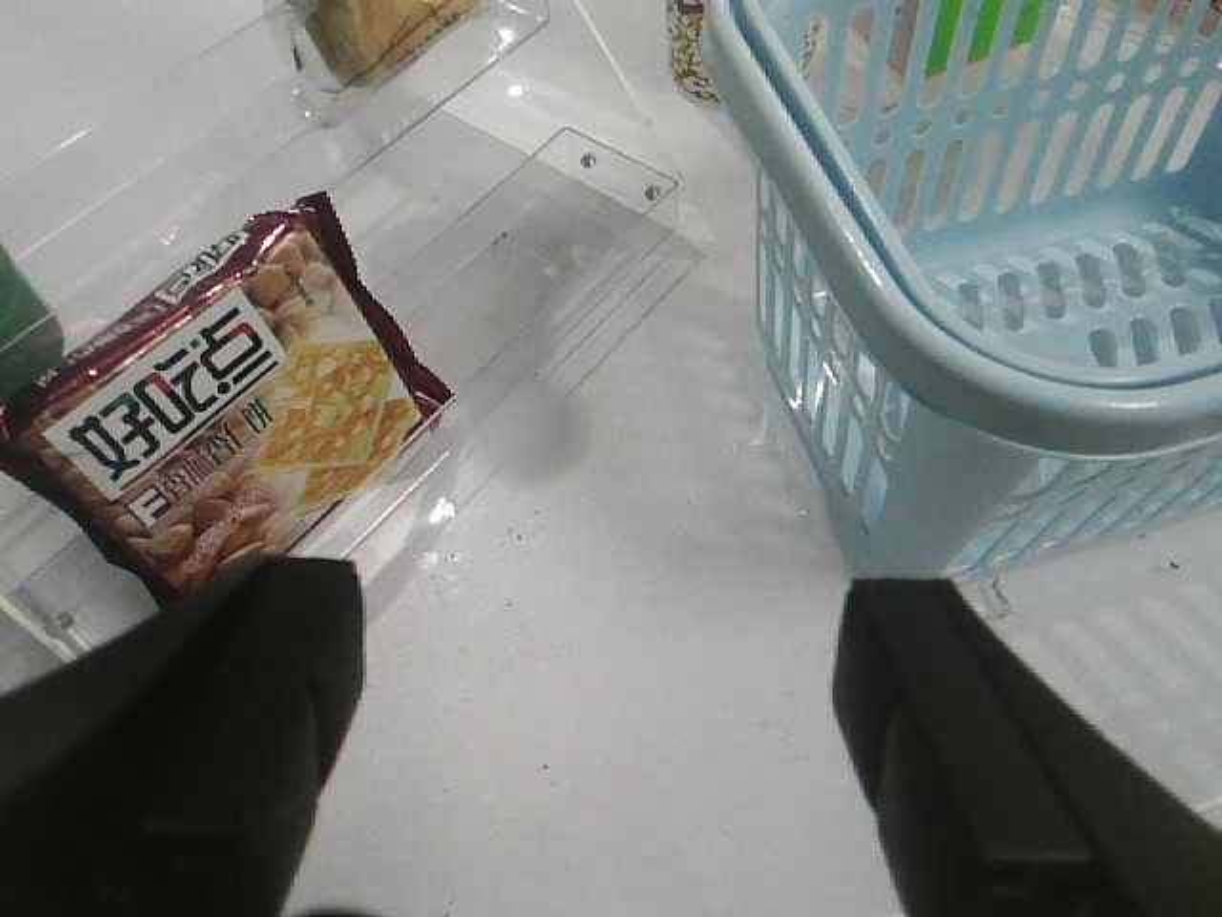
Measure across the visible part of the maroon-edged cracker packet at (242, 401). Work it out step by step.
Actual size ≈ 13.6 cm
Edges: (83, 524), (375, 300)
Apparent size = √((375 − 83)² + (524 − 300)²) = 368 px
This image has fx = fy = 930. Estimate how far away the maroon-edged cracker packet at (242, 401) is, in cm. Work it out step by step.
Depth = focal length × actual size ÷ apparent size = 930 × 13.6 ÷ 368 = 34.4 cm
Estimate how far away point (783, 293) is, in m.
0.385
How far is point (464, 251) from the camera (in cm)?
51.5
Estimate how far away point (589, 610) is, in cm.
39.4
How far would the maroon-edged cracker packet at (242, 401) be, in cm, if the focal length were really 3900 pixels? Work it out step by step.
Depth = focal length × actual size ÷ apparent size = 3900 × 13.6 ÷ 368 = 144.1 cm
